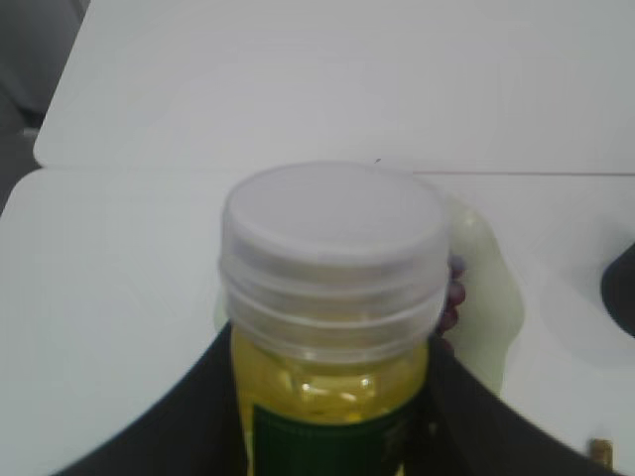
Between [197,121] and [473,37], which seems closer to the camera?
[197,121]

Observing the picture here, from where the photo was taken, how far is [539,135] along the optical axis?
1.711ft

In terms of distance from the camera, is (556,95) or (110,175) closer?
(110,175)

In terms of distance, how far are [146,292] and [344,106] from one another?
0.29 m

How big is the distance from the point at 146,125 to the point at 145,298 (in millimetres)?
215

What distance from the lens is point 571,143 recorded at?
513 mm

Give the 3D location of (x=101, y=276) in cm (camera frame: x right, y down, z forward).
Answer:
(-19.4, 4.8, 44.1)

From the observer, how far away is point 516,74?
0.57 m

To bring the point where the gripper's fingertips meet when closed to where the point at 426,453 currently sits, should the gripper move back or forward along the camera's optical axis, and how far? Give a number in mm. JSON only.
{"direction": "back", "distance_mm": 31}

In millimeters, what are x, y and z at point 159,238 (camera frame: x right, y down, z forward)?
(-150, 15, 463)

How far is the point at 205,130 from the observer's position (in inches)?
21.25

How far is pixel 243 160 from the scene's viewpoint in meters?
0.52

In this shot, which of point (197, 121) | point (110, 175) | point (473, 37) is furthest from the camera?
point (473, 37)

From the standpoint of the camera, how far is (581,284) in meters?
0.42

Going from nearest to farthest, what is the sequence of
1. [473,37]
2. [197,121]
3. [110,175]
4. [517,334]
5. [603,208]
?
[517,334]
[603,208]
[110,175]
[197,121]
[473,37]

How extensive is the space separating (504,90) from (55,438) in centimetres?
54.7

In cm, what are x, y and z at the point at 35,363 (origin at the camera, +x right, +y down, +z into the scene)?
(-22.8, 11.4, 39.7)

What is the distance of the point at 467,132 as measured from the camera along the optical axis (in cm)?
52.7

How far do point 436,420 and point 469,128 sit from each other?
1.606 feet

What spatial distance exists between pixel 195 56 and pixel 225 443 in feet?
1.96

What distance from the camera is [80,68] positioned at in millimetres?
601

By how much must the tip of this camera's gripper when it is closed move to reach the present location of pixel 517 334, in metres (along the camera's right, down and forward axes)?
(0.161, 0.060, 0.281)

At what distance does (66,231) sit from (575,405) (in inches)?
18.19

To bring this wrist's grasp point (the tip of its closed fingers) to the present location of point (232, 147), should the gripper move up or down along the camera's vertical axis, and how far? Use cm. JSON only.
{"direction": "up", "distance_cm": 11.3}

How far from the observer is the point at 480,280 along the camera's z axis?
37.4 centimetres

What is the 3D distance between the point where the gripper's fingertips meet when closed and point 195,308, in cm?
32.2

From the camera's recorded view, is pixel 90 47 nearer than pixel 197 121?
No
